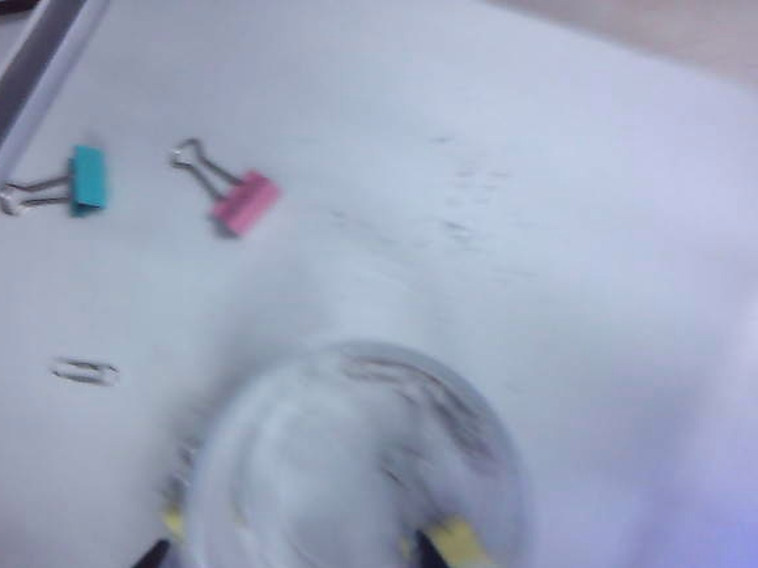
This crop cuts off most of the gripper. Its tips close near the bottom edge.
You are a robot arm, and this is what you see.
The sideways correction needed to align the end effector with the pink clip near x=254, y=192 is 32 mm left.
